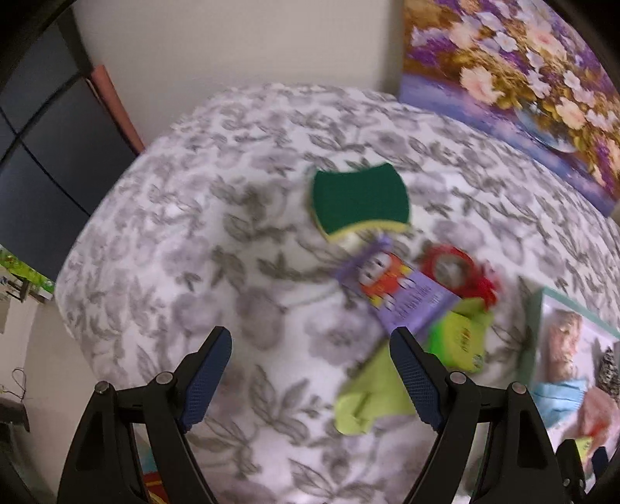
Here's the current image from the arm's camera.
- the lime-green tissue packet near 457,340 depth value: 157mm.
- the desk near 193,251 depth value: 266mm.
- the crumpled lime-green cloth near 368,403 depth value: 168mm.
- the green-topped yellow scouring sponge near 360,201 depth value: 226mm.
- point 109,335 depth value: 230mm.
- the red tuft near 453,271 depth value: 215mm.
